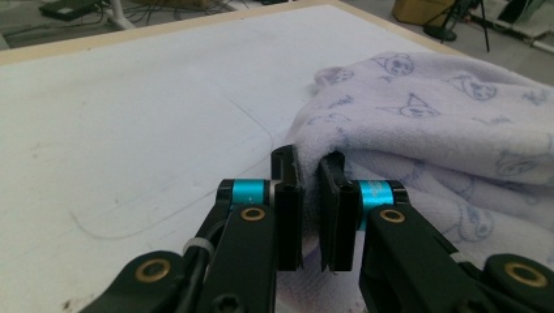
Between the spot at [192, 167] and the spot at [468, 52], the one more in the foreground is the spot at [192, 167].
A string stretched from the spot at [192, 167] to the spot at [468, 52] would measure 264.5 centimetres.
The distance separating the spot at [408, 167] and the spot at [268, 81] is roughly 20.2 centimetres.
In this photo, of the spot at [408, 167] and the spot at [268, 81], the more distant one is the spot at [268, 81].
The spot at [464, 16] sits 257.9 centimetres from the camera.
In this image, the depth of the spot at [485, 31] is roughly 247.3 centimetres.
